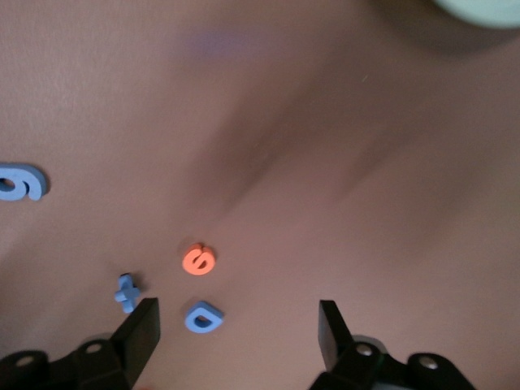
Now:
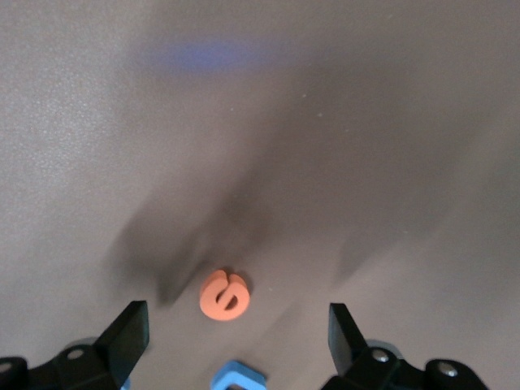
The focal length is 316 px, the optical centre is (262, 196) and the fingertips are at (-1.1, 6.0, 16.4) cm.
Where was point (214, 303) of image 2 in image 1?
[191, 264]
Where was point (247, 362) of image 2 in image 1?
[211, 302]
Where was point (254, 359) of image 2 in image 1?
[216, 300]
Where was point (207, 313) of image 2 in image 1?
[186, 269]
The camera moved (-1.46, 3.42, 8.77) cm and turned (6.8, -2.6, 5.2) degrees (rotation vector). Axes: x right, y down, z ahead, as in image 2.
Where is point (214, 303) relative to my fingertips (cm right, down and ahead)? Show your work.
Match in image 1: (191, 264)
Lens distortion: small
Corrected for the turn = (191, 264) rotated by (-6.8, 2.6, -5.2) degrees = (212, 309)
Parallax in y = 309 - 303 = 6 px, too small to triangulate
Depth ~ 16.3 cm
Right of the camera = (x - centre x) * depth / focal length = (214 - 262) * 16.3 / 316 = -2.5 cm
Down from the camera = (y - centre y) * depth / focal length = (303 - 196) * 16.3 / 316 = 5.5 cm
From the fingertips = (right, down, depth) - fingertips = (-2.5, 5.5, 16.3) - (-1.1, 6.0, 16.4) = (-1.4, -0.5, -0.1) cm
Between the fingers? yes
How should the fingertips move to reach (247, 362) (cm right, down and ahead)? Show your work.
Match in image 1: (211, 302)
Lens distortion: small
Corrected for the turn = (211, 302) rotated by (-6.8, 2.6, -5.2) degrees = (235, 349)
Parallax in y = 349 - 362 = -13 px
Pixels from centre = 349 - 196 = 153 px
Depth = (focal length * move down - pixels from centre * move ahead) / parallax = (316 * 3.42 - 153 * 8.77) / (-13) = (1080.72 - 1341.81) / (-13) = -261.09 / (-13) = 20.1 cm
Right of the camera ~ -0.9 cm
Down from the camera ~ 10.8 cm
From the fingertips = (right, down, depth) - fingertips = (-0.9, 10.8, 20.1) - (-1.1, 6.0, 16.4) = (0.2, 4.8, 3.7) cm
Between the fingers? no
